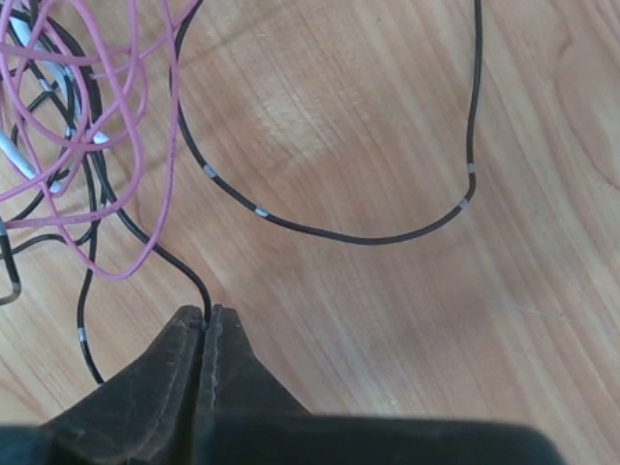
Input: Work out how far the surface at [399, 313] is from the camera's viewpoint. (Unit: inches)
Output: That's 6.7 inches.
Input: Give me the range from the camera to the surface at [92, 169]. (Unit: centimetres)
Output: I'd say 14.5 centimetres.
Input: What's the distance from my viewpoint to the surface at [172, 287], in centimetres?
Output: 16.0 centimetres.
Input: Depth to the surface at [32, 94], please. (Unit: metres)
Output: That's 0.137 metres.
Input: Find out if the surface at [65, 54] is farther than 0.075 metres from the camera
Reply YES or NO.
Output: YES
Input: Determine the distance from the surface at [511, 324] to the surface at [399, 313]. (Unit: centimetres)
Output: Looks like 3.2 centimetres.
